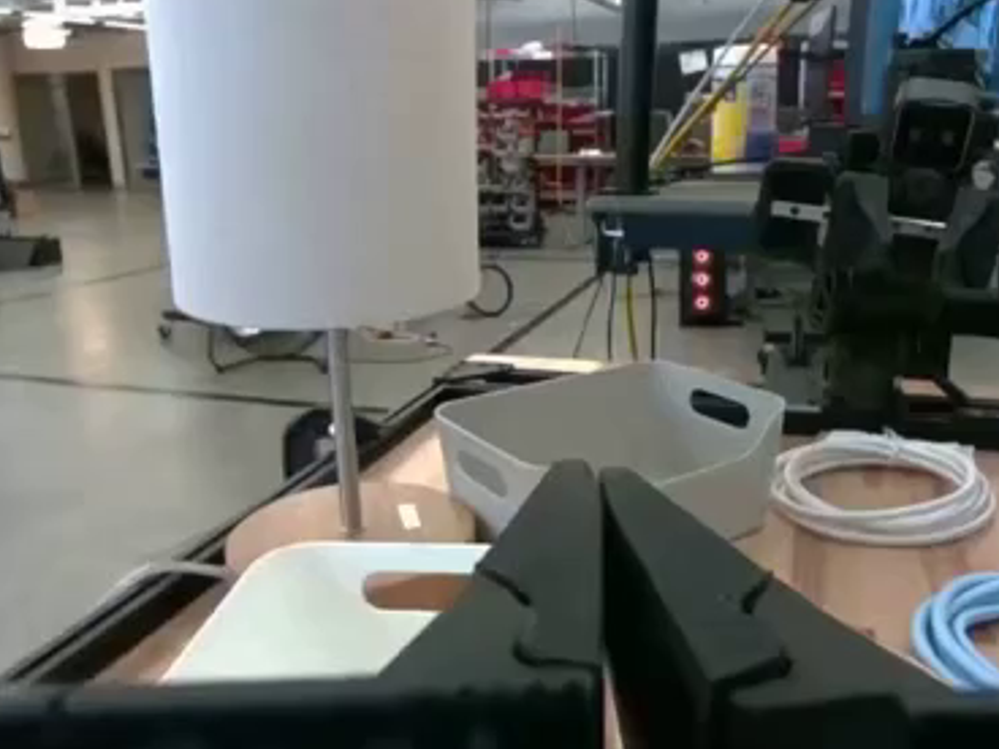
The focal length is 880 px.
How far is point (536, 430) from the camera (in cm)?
55.5
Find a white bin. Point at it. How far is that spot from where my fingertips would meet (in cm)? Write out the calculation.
Where the fingertips would meet: pixel (608, 504), depth ≈ 11.0 cm
White bin: pixel (612, 419), depth ≈ 58.2 cm
Ahead = object depth − fingertip depth = 58.2 − 11.0 = 47.2 cm
Right of the fingertips ≈ 4.6 cm
Down from the fingertips ≈ 2.6 cm
Total distance = √(ahead² + right² + down²) = √(47.2² + 4.6² + 2.6²) = 47.5 cm
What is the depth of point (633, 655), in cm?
8.5
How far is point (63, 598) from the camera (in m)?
2.252
